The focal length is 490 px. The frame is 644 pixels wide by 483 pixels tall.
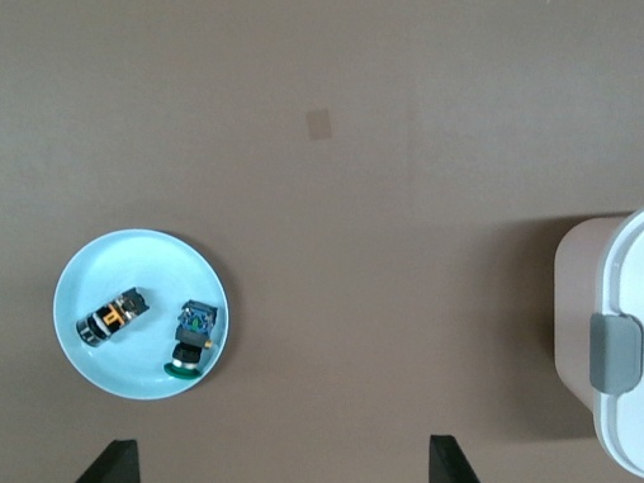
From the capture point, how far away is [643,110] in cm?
52.1

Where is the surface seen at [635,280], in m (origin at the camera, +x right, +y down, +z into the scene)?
(0.248, 0.031, 0.386)

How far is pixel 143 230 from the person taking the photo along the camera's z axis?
0.50 meters

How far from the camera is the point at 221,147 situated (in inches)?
20.36

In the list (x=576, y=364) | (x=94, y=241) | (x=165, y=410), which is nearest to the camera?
(x=576, y=364)

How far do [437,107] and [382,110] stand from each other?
58mm

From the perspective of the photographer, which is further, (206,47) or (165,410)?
(165,410)

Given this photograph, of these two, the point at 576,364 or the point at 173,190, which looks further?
the point at 173,190

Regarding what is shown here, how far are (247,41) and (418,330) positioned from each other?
355 mm

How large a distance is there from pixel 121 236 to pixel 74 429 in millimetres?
233

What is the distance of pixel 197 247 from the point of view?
527 mm

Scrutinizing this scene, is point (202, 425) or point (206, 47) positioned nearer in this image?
point (206, 47)

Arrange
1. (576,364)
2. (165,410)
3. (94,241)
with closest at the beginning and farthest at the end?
1. (576,364)
2. (94,241)
3. (165,410)

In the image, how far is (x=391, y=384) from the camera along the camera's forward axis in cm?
54.6

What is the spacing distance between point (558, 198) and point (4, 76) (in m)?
0.59

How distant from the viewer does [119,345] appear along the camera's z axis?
1.754 ft

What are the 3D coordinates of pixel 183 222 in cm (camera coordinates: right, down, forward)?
(-14.8, -2.0, 52.5)

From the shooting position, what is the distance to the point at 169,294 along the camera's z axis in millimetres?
530

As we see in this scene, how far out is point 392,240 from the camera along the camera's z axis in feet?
1.74

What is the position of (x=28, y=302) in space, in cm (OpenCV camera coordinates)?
(-32.2, 6.7, 53.1)

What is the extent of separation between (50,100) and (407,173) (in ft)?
1.25

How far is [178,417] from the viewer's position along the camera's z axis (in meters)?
0.55

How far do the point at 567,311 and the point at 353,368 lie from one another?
0.23m
